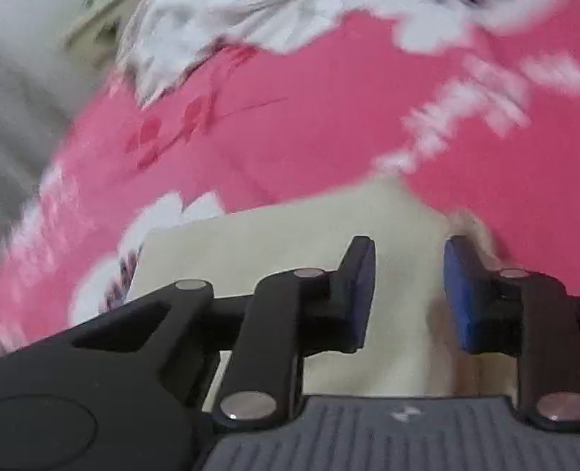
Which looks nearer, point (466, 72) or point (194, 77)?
point (466, 72)

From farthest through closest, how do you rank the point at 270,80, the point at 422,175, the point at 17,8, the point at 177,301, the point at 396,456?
the point at 17,8 → the point at 270,80 → the point at 422,175 → the point at 177,301 → the point at 396,456

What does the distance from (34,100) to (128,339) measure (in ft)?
6.701

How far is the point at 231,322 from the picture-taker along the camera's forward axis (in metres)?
0.090

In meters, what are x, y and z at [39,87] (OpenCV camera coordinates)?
(-1.002, -0.509, 1.870)

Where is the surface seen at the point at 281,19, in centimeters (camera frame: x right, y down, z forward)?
(-1.7, -25.7, 61.0)

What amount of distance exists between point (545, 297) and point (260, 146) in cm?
42.6

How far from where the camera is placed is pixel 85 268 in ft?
2.004

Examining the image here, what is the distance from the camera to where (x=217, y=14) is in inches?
27.32

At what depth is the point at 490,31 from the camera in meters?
0.360

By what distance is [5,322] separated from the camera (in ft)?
2.289

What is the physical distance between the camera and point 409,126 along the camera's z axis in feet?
1.199

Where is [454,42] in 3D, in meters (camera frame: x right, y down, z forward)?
(0.126, -0.150, 0.384)

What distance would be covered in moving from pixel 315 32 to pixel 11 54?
171.8 centimetres

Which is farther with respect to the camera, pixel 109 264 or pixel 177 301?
pixel 109 264

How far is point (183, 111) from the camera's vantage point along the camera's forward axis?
0.687 m

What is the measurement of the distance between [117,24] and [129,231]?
1.274 metres

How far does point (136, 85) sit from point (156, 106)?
0.107 m

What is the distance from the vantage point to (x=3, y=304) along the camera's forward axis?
0.746 m

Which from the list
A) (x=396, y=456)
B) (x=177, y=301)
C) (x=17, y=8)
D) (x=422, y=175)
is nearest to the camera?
(x=396, y=456)

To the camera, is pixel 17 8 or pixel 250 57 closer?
pixel 250 57

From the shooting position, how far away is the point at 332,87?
46.9 centimetres
